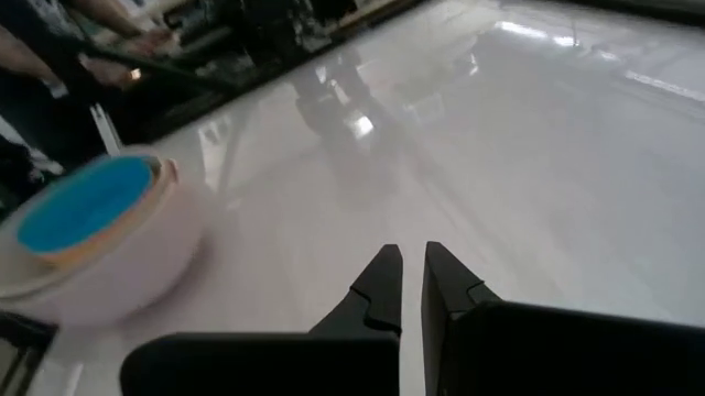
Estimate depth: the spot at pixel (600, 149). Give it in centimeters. 26.1 centimeters.
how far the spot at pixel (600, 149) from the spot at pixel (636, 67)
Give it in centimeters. 11.3 centimeters.
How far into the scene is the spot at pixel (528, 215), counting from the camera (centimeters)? 24.4 centimeters.
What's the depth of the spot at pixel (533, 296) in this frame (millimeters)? 204 millimeters.
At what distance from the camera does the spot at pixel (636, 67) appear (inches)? 12.2 inches.
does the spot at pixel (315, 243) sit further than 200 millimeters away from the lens Yes.
